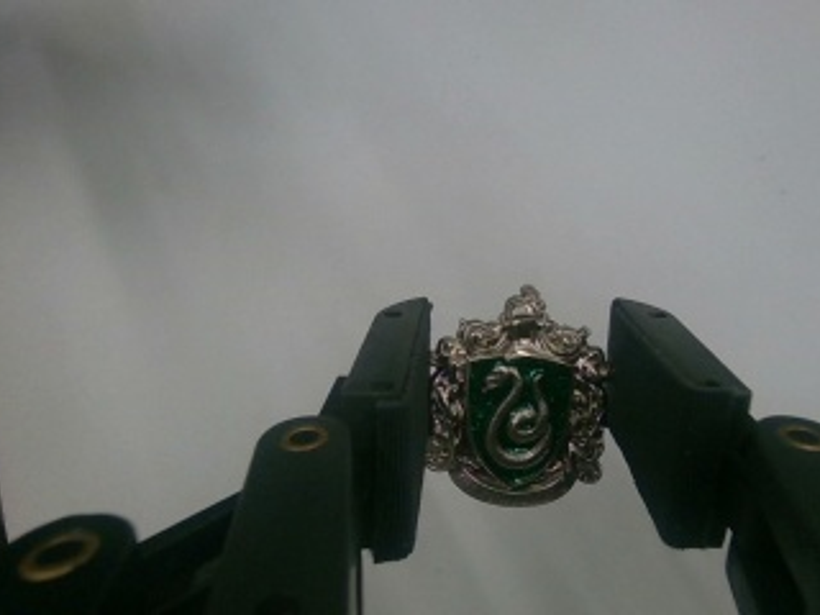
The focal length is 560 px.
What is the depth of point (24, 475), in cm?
16.0
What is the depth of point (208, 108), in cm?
23.3
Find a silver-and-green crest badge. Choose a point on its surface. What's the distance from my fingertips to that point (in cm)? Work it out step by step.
Where the fingertips would meet: at (504, 339), depth ≈ 11.2 cm
Silver-and-green crest badge: at (516, 444), depth ≈ 8.5 cm
Forward = object depth - fingertip depth = 8.5 - 11.2 = -2.7 cm
Right of the fingertips ≈ 0.0 cm
Down from the fingertips ≈ 1.4 cm
Straight-line distance = sqrt(forward^2 + right^2 + down^2) = sqrt((-2.7)^2 + 0.0^2 + 1.4^2) = 3.0 cm
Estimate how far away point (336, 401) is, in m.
0.076
